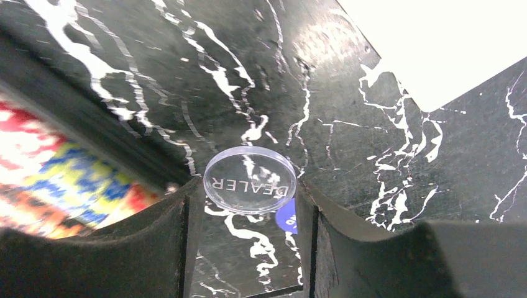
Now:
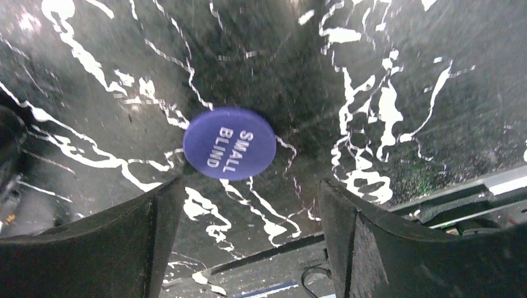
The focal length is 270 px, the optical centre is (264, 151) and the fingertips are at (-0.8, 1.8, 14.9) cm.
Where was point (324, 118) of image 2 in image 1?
[364, 204]
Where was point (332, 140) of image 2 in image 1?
[363, 217]
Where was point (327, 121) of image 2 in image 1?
[364, 206]
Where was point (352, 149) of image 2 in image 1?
[374, 223]
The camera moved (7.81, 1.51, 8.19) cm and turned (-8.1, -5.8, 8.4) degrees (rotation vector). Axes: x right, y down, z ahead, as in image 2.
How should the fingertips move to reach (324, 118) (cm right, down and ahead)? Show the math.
Match in image 1: (364, 204)
Lens distortion: small
With the camera's turn undone = (364, 204) rotated by (8.1, 5.8, -8.4) degrees = (399, 149)
Disparity in x = 399 − 324 = 75 px
Pixels from centre = 399 − 264 = 135 px
Depth = (focal length × move right − pixels from centre × move ahead) ÷ disparity = (270 × 7.81 − 135 × 8.19) ÷ 75 = (2108.7 − 1105.65) ÷ 75 = 1003.05 ÷ 75 = 13.4 cm
Right of the camera = (x − centre x) × depth ÷ focal length = (324 − 264) × 13.4 ÷ 270 = 3.0 cm
Down from the camera = (y − centre y) × depth ÷ focal length = (118 − 151) × 13.4 ÷ 270 = -1.6 cm
From the fingertips = (right, down, depth) − fingertips = (3.0, -1.6, 13.4) − (-0.8, 1.8, 14.9) = (3.8, -3.4, -1.5) cm
Would the fingertips close on that exact spot? no
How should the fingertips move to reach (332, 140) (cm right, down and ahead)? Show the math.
Match in image 1: (363, 217)
Lens distortion: small
With the camera's turn undone = (363, 217) rotated by (8.1, 5.8, -8.4) degrees = (399, 162)
Disparity in x = 399 − 332 = 67 px
Pixels from centre = 399 − 264 = 135 px
Depth = (focal length × move right − pixels from centre × move ahead) ÷ disparity = (270 × 7.81 − 135 × 8.19) ÷ 67 = (2108.7 − 1105.65) ÷ 67 = 1003.05 ÷ 67 = 15.0 cm
Right of the camera = (x − centre x) × depth ÷ focal length = (332 − 264) × 15.0 ÷ 270 = 3.8 cm
Down from the camera = (y − centre y) × depth ÷ focal length = (140 − 151) × 15.0 ÷ 270 = -0.6 cm
From the fingertips = (right, down, depth) − fingertips = (3.8, -0.6, 15.0) − (-0.8, 1.8, 14.9) = (4.6, -2.4, 0.1) cm
Would the fingertips close on that exact spot? no
